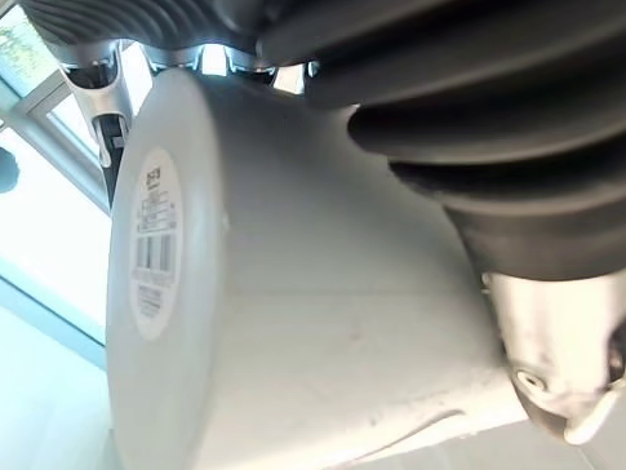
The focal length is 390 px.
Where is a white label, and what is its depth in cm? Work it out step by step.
Location: (158, 200)
Endpoints: (150, 339), (162, 150)
Size in pixels = √((162 − 150)² + (339 − 150)²) = 189 px
Actual size ≈ 4.2 cm
Depth = focal length × actual size / size in pixels = 390 × 4.2 / 189 = 8.7 cm
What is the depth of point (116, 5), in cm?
8.0
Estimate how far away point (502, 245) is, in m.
0.068
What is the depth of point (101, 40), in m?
0.095
